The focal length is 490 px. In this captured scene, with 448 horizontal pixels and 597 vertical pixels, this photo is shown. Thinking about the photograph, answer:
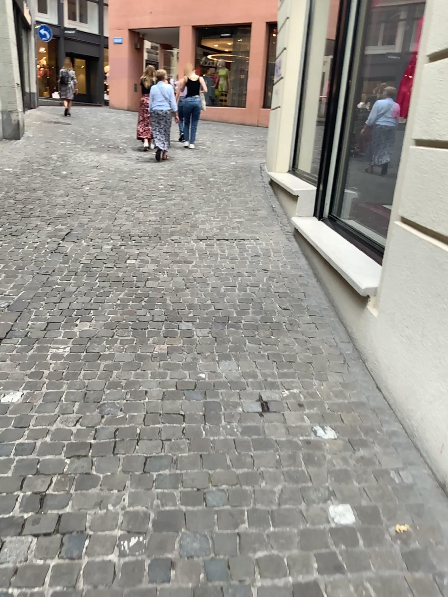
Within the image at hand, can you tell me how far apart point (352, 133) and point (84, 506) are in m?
4.07

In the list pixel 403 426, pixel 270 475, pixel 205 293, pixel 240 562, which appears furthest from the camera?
pixel 205 293

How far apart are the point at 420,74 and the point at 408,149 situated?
0.34 metres

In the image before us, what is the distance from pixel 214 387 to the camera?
8.43 feet

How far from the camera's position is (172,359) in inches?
111

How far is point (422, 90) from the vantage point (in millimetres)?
2281

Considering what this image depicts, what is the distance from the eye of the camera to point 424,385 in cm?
216

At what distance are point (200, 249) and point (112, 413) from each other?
2.54 metres

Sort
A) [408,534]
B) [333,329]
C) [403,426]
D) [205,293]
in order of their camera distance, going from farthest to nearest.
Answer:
[205,293], [333,329], [403,426], [408,534]

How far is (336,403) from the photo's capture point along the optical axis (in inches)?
97.5

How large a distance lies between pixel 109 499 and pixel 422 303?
5.09ft

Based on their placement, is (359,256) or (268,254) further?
(268,254)

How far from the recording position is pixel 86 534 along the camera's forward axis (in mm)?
1641

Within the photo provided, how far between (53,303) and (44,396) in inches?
46.6

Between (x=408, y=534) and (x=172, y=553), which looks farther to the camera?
(x=408, y=534)

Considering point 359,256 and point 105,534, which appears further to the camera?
point 359,256

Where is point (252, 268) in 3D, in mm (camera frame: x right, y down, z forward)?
(249, -205, 4230)

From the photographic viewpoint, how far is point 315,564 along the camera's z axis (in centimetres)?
157

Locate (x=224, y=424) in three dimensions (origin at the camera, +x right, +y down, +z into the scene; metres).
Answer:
(0.00, 0.61, 2.27)

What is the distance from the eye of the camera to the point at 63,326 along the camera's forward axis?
3148mm

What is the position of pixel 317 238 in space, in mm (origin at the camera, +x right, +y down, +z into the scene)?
(806, -463, 4203)

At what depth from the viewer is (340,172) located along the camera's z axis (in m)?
4.75

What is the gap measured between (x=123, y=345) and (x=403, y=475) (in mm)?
1690
